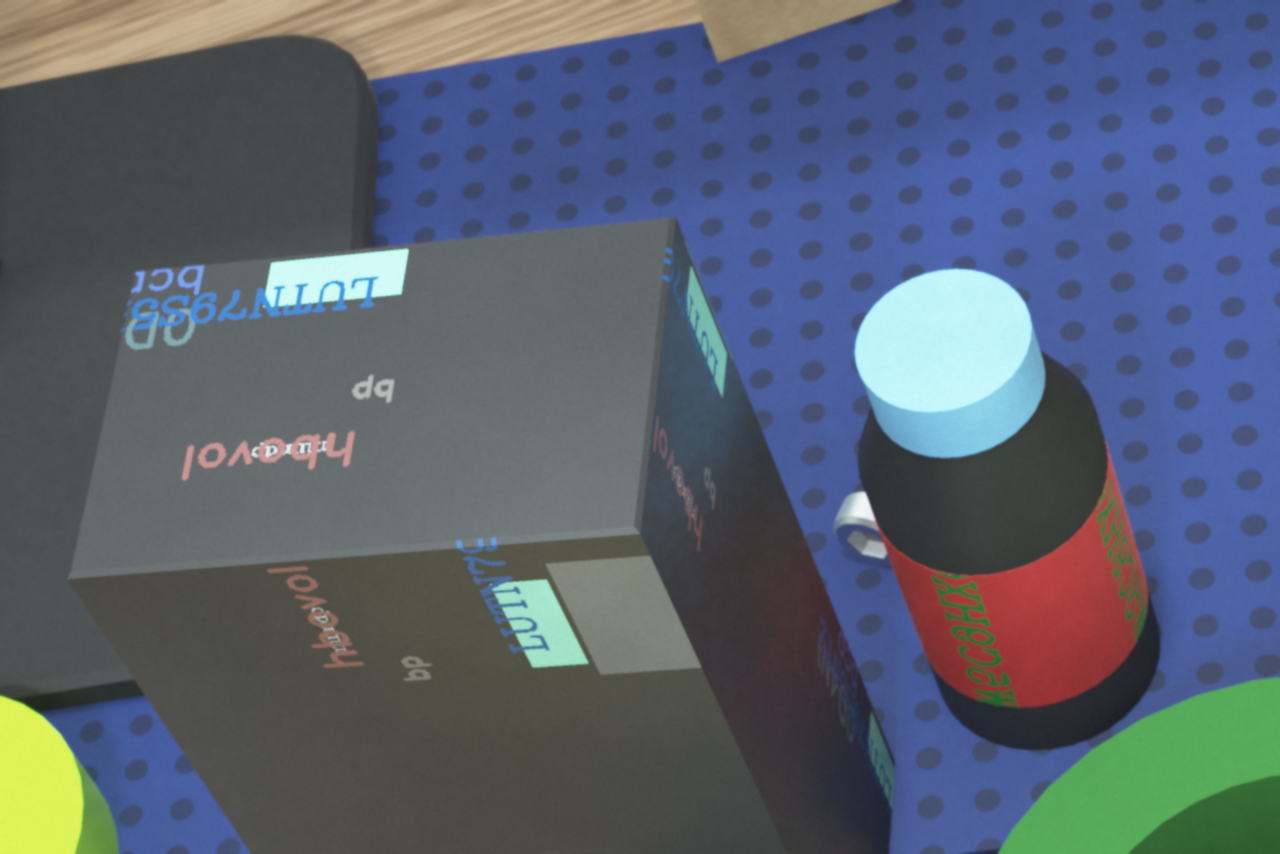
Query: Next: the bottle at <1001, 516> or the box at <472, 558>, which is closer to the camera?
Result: the box
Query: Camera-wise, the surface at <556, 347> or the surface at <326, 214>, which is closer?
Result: the surface at <556, 347>
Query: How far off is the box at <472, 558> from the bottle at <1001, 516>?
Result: 12 cm
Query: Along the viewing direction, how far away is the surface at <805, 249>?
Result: 80 cm
